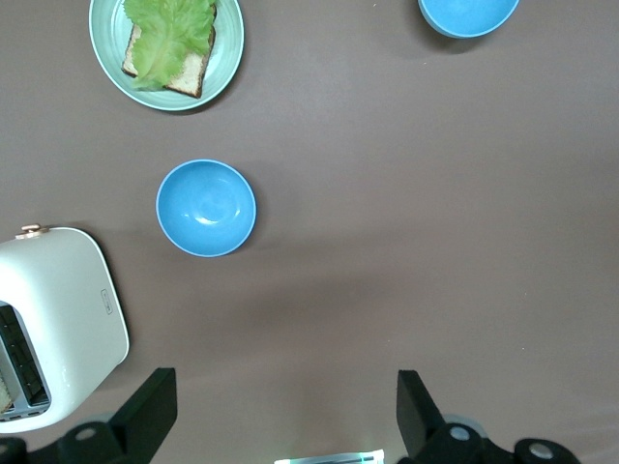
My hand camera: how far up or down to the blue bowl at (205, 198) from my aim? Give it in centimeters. 8.3 cm up
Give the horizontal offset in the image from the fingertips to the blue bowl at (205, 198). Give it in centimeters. 14.7 cm left
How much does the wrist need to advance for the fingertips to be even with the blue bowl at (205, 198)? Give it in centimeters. 39.4 cm
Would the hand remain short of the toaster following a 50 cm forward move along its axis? no
